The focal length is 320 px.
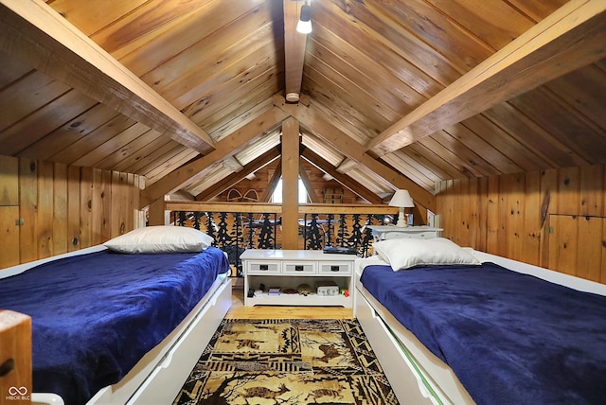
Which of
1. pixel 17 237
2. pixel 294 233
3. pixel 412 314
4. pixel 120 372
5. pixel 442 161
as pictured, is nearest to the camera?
pixel 120 372

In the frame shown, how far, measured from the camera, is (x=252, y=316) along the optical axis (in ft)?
9.28

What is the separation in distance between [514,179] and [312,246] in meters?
2.11

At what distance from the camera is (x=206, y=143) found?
3121 millimetres

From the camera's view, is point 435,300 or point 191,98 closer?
point 435,300

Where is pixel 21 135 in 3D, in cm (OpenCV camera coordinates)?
(-149, -35, 172)

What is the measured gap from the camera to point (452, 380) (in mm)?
1148

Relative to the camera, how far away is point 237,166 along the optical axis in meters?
5.62

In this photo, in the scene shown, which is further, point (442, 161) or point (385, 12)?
point (442, 161)

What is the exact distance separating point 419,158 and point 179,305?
8.08 ft

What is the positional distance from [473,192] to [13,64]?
10.1 feet

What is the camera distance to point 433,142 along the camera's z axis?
2654mm

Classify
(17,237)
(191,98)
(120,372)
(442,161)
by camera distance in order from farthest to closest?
1. (442,161)
2. (191,98)
3. (17,237)
4. (120,372)

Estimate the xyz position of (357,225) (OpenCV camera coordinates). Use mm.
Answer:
(627, 267, 3736)

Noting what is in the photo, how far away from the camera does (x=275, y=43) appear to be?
2338 millimetres

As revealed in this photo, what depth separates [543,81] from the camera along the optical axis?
4.18ft

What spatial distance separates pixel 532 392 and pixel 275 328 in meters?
1.98

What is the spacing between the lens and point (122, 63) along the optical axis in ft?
5.20

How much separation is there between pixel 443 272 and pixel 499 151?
0.90 metres

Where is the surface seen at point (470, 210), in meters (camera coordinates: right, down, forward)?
(1.49, 0.07, 2.90)

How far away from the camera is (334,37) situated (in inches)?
79.9

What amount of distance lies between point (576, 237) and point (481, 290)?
26.0 inches

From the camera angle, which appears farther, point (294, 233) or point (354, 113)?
point (294, 233)
